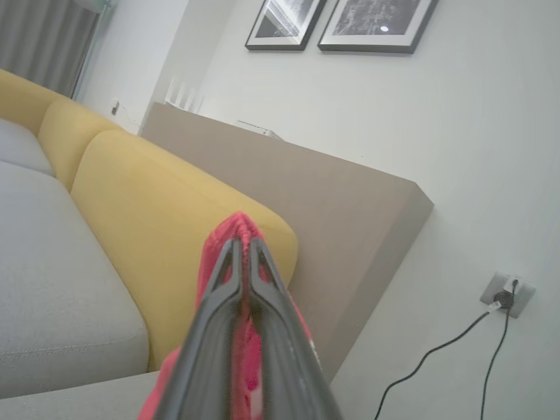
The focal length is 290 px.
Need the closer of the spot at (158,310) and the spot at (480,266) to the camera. The spot at (158,310), it seems.
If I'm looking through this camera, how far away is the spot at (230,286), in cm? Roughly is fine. About 8 cm from the camera.
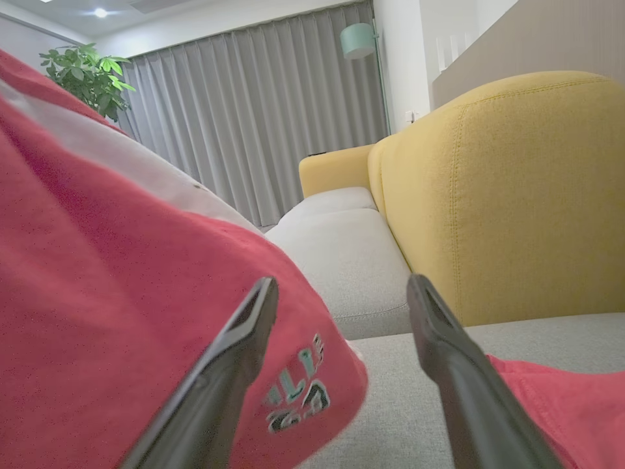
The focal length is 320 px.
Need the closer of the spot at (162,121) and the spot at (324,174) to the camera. The spot at (324,174), it seems.
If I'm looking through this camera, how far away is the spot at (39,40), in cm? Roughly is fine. About 308 cm from the camera.
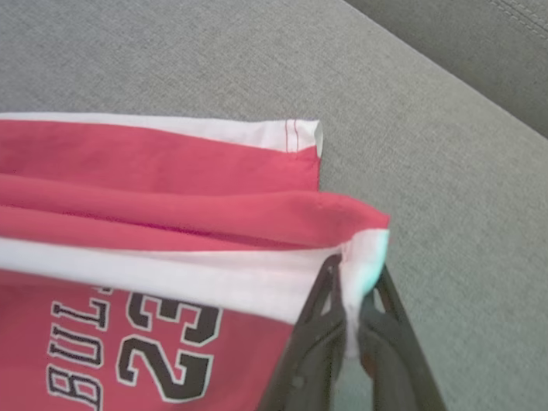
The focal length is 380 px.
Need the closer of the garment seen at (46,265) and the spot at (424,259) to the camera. The garment seen at (46,265), it seems.
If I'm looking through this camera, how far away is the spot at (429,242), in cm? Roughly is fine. About 18 cm from the camera.
